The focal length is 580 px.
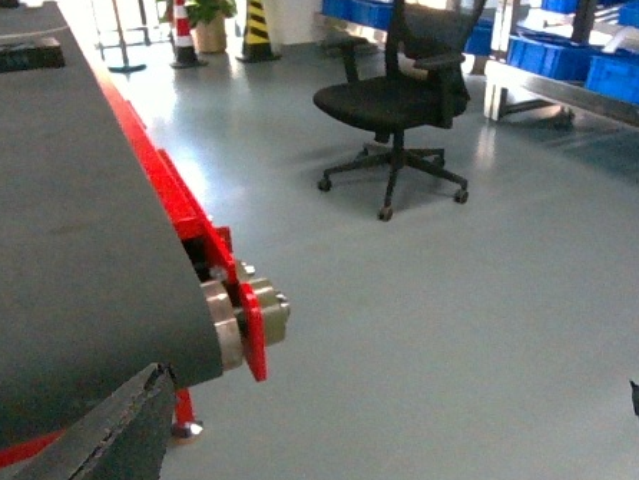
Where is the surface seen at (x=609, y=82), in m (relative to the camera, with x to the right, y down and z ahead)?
(1.285, -0.700, 2.490)

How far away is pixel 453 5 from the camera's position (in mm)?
2268

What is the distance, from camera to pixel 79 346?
0.472 m

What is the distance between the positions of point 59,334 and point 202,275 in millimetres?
159

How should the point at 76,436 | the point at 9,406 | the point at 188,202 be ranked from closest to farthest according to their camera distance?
the point at 76,436 → the point at 9,406 → the point at 188,202

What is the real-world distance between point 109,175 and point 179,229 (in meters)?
0.181

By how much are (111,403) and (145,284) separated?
46.0cm

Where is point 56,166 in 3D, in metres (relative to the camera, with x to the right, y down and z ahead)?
(-0.344, -0.096, 0.776)

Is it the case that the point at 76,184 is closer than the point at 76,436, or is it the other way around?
the point at 76,436

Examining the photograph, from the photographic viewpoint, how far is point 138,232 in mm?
613

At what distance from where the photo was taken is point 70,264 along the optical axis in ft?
1.840

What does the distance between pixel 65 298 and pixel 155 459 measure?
18.23 inches

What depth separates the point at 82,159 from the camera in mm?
795

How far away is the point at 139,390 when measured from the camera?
90 mm

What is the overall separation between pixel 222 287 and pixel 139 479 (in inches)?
18.17

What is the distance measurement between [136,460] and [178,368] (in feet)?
1.419

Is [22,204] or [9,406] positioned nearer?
[9,406]

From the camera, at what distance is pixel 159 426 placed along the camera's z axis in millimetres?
95

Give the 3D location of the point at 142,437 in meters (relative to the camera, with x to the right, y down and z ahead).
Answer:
(-0.026, 0.030, 0.087)

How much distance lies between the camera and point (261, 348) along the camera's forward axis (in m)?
0.522

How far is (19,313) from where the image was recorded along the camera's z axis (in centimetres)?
49.6

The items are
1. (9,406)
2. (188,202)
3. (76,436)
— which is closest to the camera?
(76,436)
